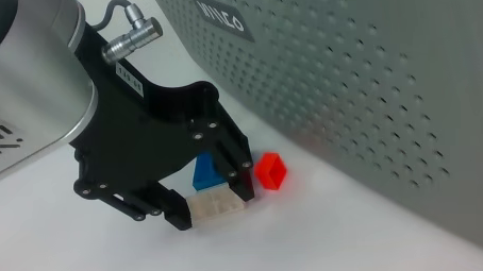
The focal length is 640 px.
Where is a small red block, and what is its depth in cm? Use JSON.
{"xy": [270, 168], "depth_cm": 36.2}
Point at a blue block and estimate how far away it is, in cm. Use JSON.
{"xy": [206, 171], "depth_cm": 39.0}
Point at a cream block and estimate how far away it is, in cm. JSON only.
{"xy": [218, 208], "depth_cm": 37.1}
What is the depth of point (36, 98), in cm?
20.6
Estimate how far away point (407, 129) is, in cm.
25.1
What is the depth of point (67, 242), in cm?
41.9
